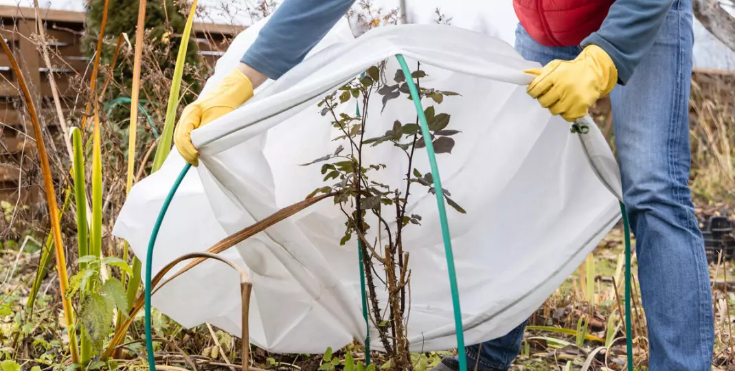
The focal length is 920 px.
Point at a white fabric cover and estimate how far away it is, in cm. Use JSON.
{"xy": [304, 249], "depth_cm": 186.4}
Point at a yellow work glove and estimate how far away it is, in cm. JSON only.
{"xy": [210, 111], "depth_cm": 177.2}
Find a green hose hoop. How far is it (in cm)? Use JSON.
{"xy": [150, 263], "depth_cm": 169.1}
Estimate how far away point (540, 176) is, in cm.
201.3
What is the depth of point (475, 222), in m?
2.02
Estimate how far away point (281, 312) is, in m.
1.98
